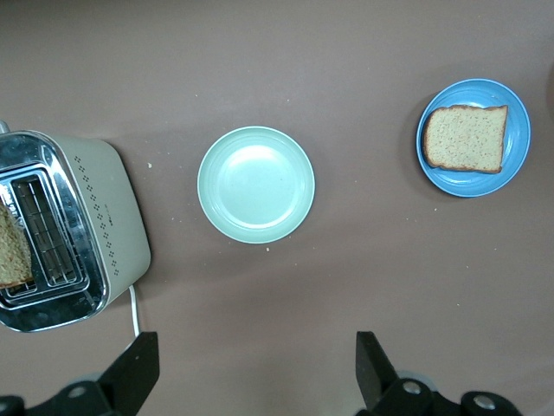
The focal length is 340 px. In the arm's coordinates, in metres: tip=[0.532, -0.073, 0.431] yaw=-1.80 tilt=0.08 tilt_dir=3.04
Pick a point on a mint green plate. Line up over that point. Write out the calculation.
Mint green plate: pixel (256, 182)
Where the gripper would land: (271, 205)
Error right in the image ~ -0.025 m
Error up in the image ~ 0.040 m
Image right, in the arm's axes = (cos(yaw), sin(yaw)) = (cos(-1.80), sin(-1.80)) = (-0.227, -0.974)
Image up, in the arm's axes = (-sin(yaw), cos(yaw)) = (0.974, -0.227)
Move = error right * image right + error up * image up = -0.025 * (-0.227, -0.974) + 0.040 * (0.974, -0.227) = (0.045, 0.015) m
Goal = tip + move = (0.532, -0.073) + (0.045, 0.015) = (0.577, -0.058) m
Distance to move = sqrt(0.045**2 + 0.015**2) = 0.047 m
Lined up before moving (within 0.02 m)? 0.047 >= 0.02, so no
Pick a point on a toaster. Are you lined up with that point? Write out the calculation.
Toaster: pixel (66, 191)
Where the gripper would land: (271, 205)
Error right in the image ~ -0.248 m
Error up in the image ~ 0.049 m
Image right, in the arm's axes = (cos(yaw), sin(yaw)) = (cos(-1.80), sin(-1.80)) = (-0.227, -0.974)
Image up, in the arm's axes = (-sin(yaw), cos(yaw)) = (0.974, -0.227)
Move = error right * image right + error up * image up = -0.248 * (-0.227, -0.974) + 0.049 * (0.974, -0.227) = (0.104, 0.230) m
Goal = tip + move = (0.532, -0.073) + (0.104, 0.230) = (0.636, 0.157) m
Distance to move = sqrt(0.104**2 + 0.230**2) = 0.252 m
Lined up (within 0.02 m)? 0.252 >= 0.02, so no
